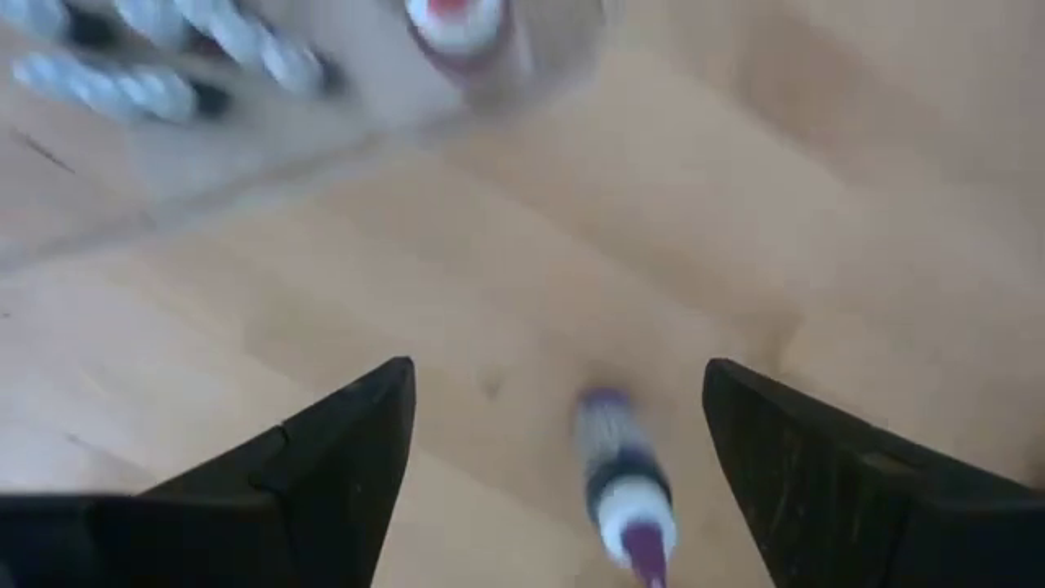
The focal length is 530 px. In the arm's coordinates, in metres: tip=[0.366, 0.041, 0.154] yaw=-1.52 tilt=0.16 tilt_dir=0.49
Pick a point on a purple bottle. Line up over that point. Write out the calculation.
Purple bottle: pixel (618, 481)
Going straight down, the gripper lands at: (566, 264)
Offset right in the image ≈ 0.020 m
Offset up in the image ≈ -0.070 m
Image right, in the arm's axes = (cos(yaw), sin(yaw)) = (cos(-1.52), sin(-1.52)) = (0.051, -0.999)
Image up, in the arm's axes = (-sin(yaw), cos(yaw)) = (0.999, 0.051)
Move = offset right × image right + offset up × image up = 0.020 × (0.051, -0.999) + (-0.070) × (0.999, 0.051) = (-0.069, -0.024) m
Target = tip + move = (0.366, 0.041) + (-0.069, -0.024) = (0.297, 0.017) m
Length of the move = √((-0.069)² + (-0.024)²) = 0.073 m
Already lined up (within 0.02 m)? 0.073 ≥ 0.02, so no
